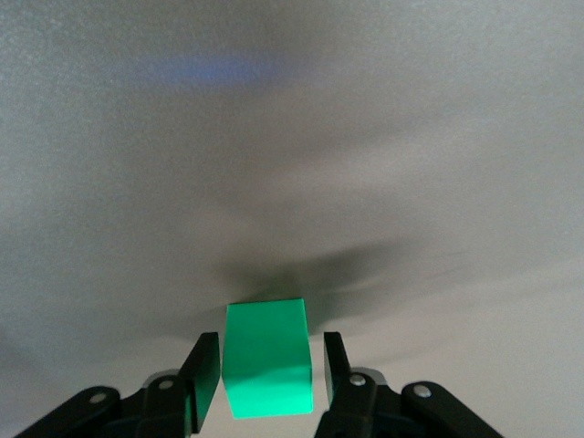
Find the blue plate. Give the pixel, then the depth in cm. The camera can't see the blue plate from here.
Is a green cube in the frame? Write 1 for yes and 0 for no. 1
what's the real distance point (568, 22) to point (271, 222)
Roughly is fine. Tell me briefly. Around 11 cm, point to point.
